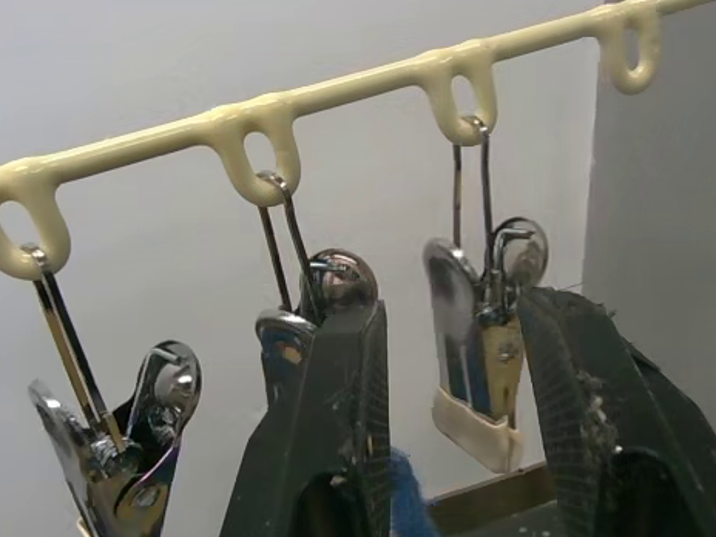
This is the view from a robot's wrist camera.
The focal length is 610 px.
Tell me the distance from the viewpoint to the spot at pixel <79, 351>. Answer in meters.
I'd estimate 0.170 meters.
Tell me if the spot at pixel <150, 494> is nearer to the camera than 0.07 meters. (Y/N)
N
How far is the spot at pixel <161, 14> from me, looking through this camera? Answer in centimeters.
58.0 centimeters from the camera.
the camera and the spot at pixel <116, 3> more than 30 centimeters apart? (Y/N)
Y
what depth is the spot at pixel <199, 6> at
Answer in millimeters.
Close to 584 millimeters.
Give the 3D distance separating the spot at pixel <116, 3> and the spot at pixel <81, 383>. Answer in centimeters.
Around 50.2 centimeters, point to point.
